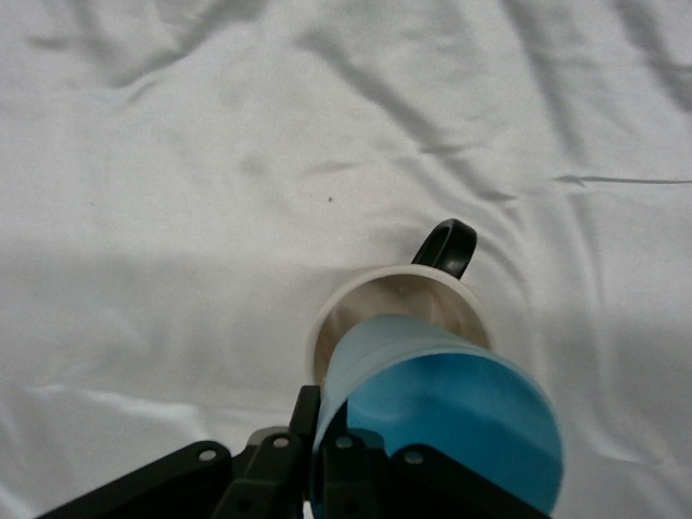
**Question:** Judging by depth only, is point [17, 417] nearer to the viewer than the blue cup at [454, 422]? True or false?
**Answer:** False

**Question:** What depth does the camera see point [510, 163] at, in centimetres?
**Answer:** 28.3 centimetres

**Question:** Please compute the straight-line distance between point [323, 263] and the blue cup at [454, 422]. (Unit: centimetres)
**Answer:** 13.4 centimetres

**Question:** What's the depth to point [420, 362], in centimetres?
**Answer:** 20.6 centimetres

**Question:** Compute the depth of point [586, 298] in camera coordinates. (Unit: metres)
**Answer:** 0.289 metres

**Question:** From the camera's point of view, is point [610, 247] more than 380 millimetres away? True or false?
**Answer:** False

